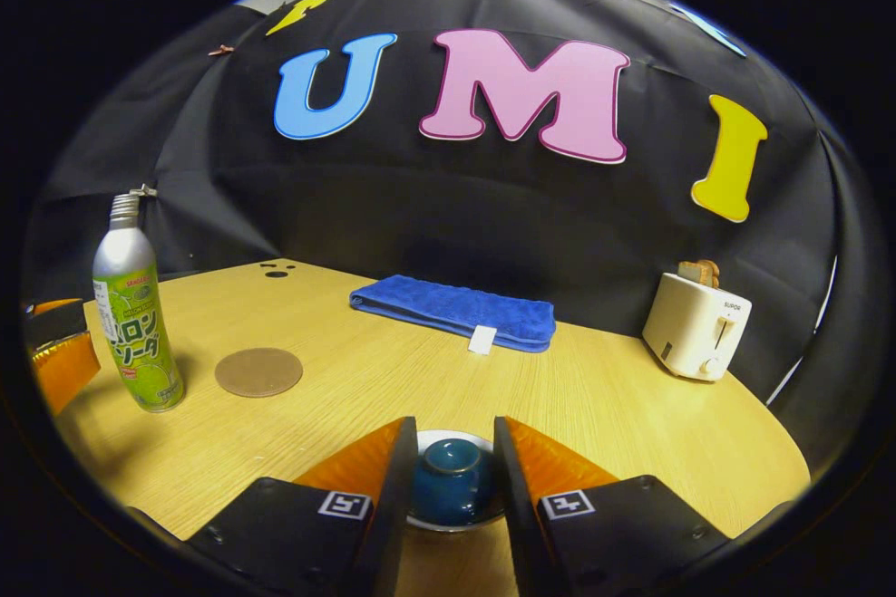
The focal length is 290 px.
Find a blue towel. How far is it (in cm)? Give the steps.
Position in the image: (447, 307)
Edge pixels: (352, 293), (554, 330)
Apparent size = √((554 − 352)² + (330 − 293)²) = 205 px
Physical size ≈ 37.1 cm
Distance = focal length × physical size / apparent size = 290 × 37.1 / 205 = 52.5 cm
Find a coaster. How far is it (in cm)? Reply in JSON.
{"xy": [258, 373], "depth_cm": 24.3}
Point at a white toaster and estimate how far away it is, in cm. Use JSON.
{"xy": [696, 319], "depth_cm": 34.0}
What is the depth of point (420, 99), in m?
0.45
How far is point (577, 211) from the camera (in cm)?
48.8
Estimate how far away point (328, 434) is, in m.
0.19
